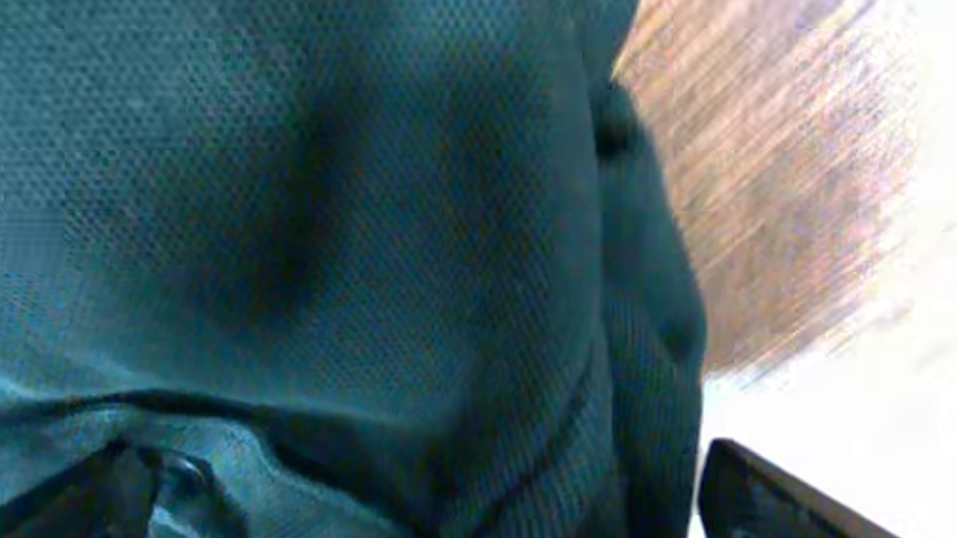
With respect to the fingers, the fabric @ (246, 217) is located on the left.
